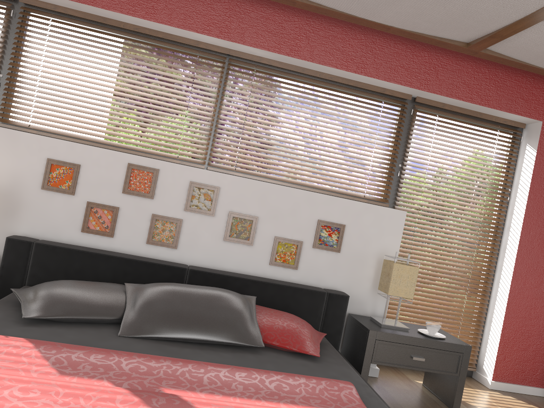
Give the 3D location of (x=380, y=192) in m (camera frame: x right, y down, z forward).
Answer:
(0.83, -0.09, 3.61)

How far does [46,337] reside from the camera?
2018 millimetres

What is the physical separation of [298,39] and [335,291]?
177 cm

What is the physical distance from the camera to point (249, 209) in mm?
3184

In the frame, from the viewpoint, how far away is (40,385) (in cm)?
146

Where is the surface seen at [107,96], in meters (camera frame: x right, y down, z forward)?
(-1.14, -0.75, 3.28)

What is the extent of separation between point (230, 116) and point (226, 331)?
5.63 ft

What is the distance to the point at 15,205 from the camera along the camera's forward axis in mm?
2941

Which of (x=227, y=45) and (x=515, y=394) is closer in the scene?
(x=227, y=45)

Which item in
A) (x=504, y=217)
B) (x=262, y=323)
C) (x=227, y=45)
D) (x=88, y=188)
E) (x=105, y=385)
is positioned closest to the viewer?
(x=105, y=385)

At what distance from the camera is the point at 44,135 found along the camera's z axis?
3.22m

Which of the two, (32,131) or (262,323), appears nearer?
(262,323)

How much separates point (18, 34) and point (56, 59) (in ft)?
0.94

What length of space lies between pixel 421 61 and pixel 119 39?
7.17 ft

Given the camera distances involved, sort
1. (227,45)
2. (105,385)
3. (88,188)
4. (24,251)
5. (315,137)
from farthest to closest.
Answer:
(315,137)
(227,45)
(88,188)
(24,251)
(105,385)

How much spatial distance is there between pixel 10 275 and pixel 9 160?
28.1 inches

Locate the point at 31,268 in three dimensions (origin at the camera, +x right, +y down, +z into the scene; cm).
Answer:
(-142, 38, 279)

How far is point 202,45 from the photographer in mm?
3354

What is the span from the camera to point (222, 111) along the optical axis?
3419 mm

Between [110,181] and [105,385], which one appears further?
[110,181]

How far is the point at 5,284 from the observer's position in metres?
2.77

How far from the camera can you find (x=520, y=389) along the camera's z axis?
365 centimetres

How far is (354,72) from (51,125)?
7.04 feet
